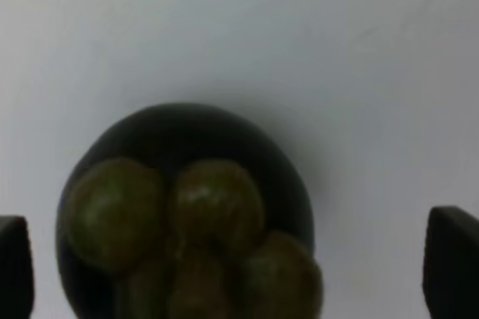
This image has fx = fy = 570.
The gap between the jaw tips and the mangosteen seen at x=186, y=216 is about 11 mm.
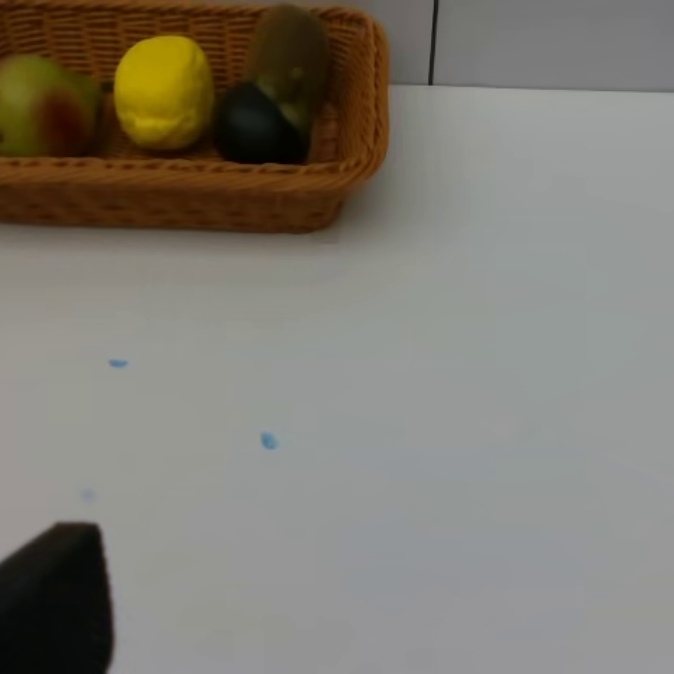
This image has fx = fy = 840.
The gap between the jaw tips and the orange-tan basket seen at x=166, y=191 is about 427 mm.
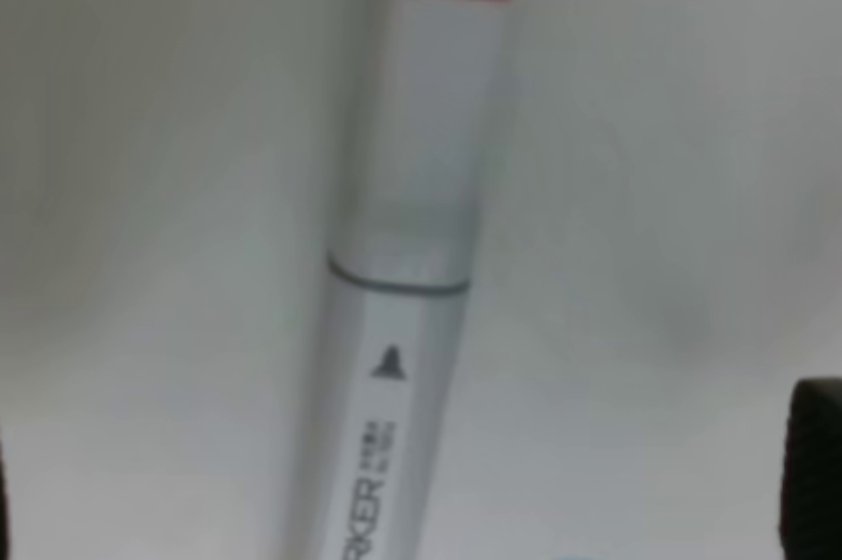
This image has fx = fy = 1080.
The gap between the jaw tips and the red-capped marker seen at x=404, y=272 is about 20 mm.
